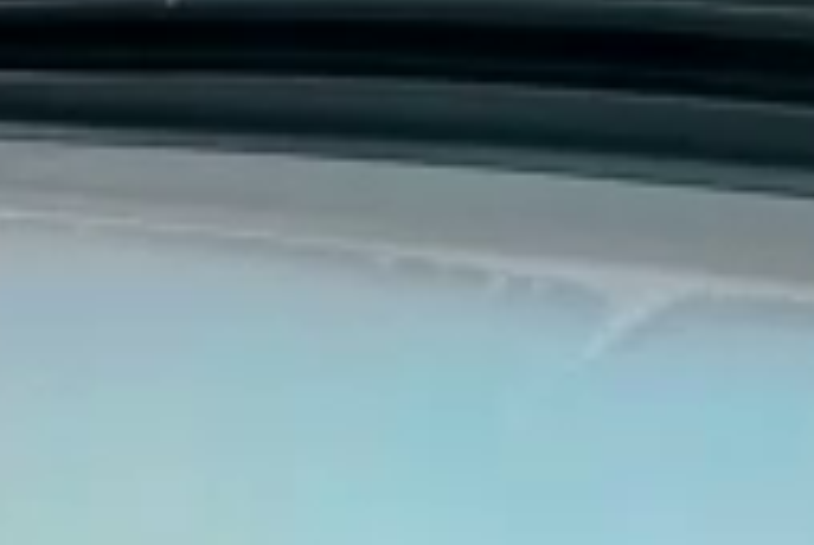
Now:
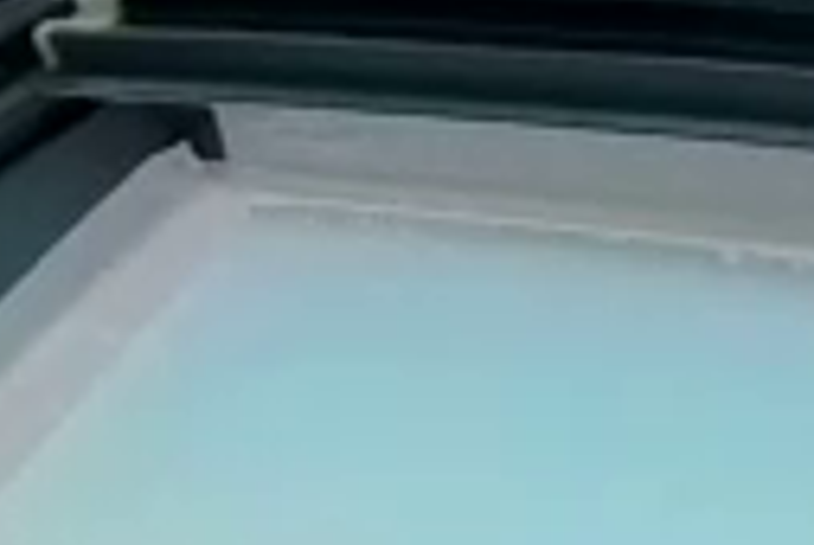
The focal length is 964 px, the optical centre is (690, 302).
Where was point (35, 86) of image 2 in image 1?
out of view
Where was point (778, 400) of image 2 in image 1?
[368, 413]
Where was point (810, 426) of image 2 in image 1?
[387, 440]
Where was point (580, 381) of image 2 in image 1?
[199, 391]
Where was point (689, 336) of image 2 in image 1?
[314, 347]
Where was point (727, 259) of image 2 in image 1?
[382, 268]
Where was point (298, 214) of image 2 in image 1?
[41, 234]
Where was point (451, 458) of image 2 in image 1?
[66, 463]
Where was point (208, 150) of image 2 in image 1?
out of view
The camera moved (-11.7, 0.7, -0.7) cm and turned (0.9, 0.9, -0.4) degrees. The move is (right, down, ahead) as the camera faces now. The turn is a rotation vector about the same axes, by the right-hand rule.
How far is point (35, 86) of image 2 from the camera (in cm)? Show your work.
Same point in image 1: out of view, so can't triangulate
Estimated depth ≈ 26.5 cm
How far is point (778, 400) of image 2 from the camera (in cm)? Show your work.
Same point in image 1: (368, 413)
Lens distortion: too large to triangulate
Estimated depth ≈ 26.1 cm
